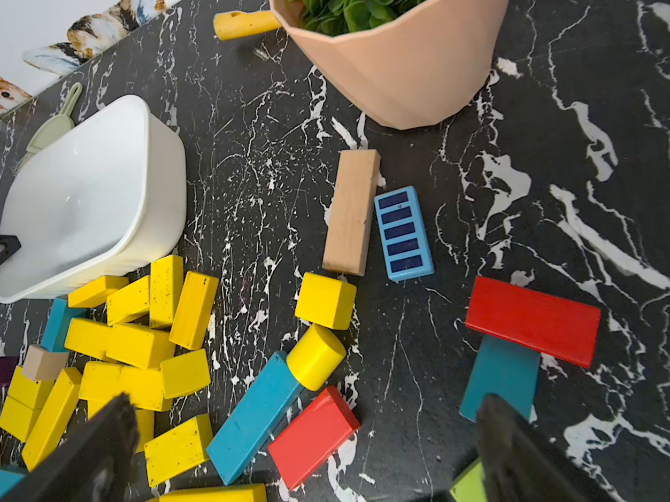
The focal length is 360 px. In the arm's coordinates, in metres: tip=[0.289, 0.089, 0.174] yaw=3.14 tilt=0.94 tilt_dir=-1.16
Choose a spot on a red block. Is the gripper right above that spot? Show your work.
Red block: at (552, 325)
Going straight down, the gripper lands at: (431, 382)
Error right in the image ≈ 0.069 m
Error up in the image ≈ 0.029 m
Image right, in the arm's axes = (cos(yaw), sin(yaw)) = (cos(3.14), sin(3.14)) = (-1.000, 0.002)
Image up, in the arm's axes = (-sin(yaw), cos(yaw)) = (-0.002, -1.000)
Move = error right · image right + error up · image up = 0.069 · (-1.000, 0.002) + 0.029 · (-0.002, -1.000) = (-0.069, -0.029) m
New position = tip + move = (0.289, 0.089) + (-0.069, -0.029) = (0.220, 0.060) m
Length of the move = √((-0.069)² + (-0.029)²) = 0.075 m
Lined up (within 0.02 m)? 0.075 ≥ 0.02, so no
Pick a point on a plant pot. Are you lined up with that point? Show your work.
Plant pot: at (409, 69)
Going straight down, the gripper lands at: (431, 382)
Error right in the image ≈ 0.024 m (measured parallel to the ground, though from here the point appears left of the landing spot)
Error up in the image ≈ 0.150 m
Image right, in the arm's axes = (cos(yaw), sin(yaw)) = (cos(3.14), sin(3.14)) = (-1.000, 0.002)
Image up, in the arm's axes = (-sin(yaw), cos(yaw)) = (-0.002, -1.000)
Move = error right · image right + error up · image up = 0.024 · (-1.000, 0.002) + 0.150 · (-0.002, -1.000) = (-0.024, -0.150) m
New position = tip + move = (0.289, 0.089) + (-0.024, -0.150) = (0.265, -0.061) m
Length of the move = √((-0.024)² + (-0.150)²) = 0.152 m
Lined up (within 0.02 m)? 0.152 ≥ 0.02, so no
